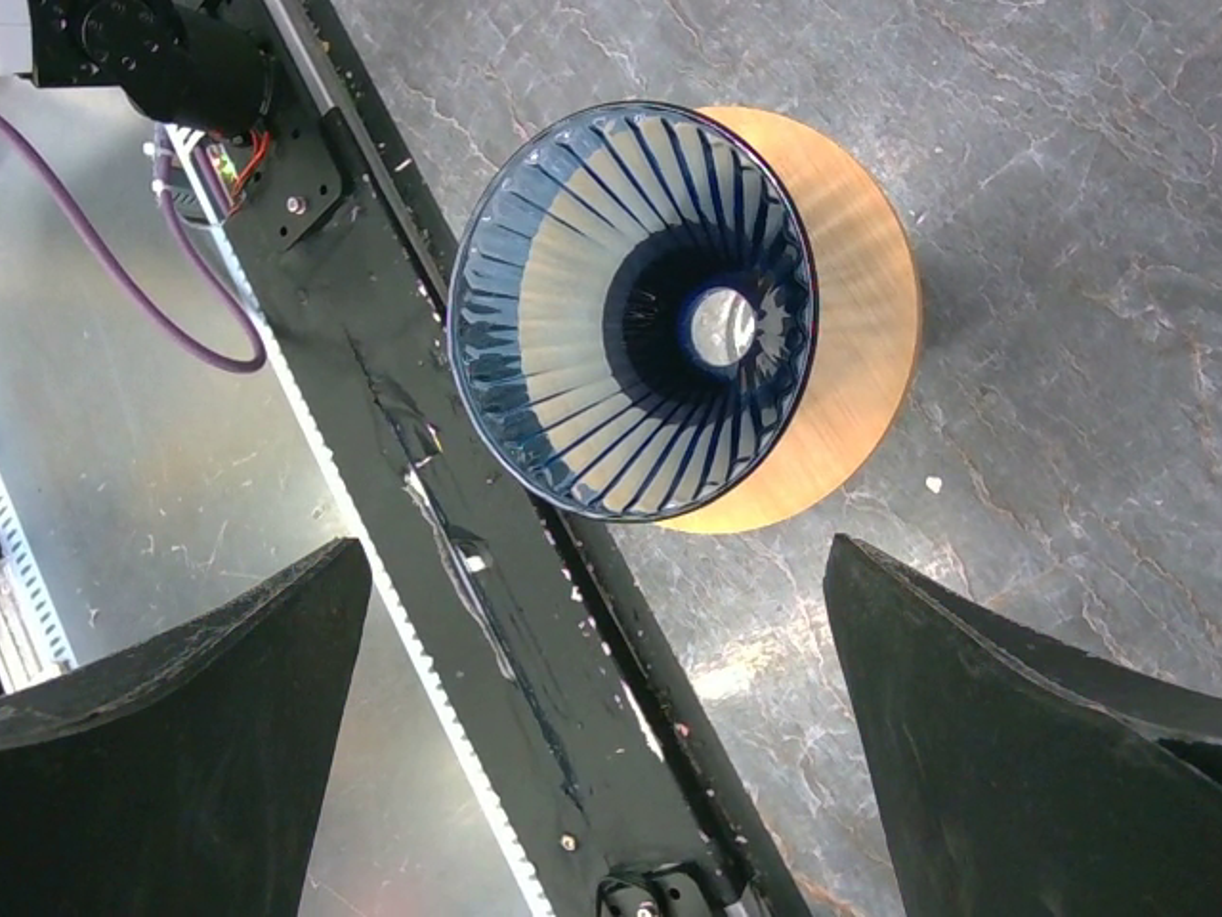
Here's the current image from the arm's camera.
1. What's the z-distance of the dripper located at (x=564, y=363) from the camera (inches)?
9.4 in.
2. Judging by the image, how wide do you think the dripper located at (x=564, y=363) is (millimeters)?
119 mm.
